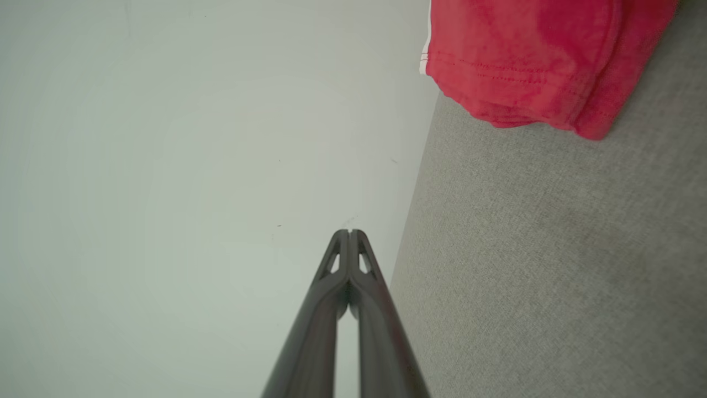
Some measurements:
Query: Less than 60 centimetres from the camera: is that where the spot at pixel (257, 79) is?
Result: Yep.
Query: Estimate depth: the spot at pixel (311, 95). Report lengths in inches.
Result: About 16.4 inches.
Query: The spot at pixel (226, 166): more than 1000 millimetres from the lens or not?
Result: Nope.
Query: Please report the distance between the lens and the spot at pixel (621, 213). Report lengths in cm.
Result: About 12.1 centimetres.
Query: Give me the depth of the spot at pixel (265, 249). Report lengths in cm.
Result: About 49.7 centimetres.
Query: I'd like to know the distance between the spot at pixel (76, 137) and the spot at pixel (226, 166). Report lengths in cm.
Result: About 23.9 centimetres.
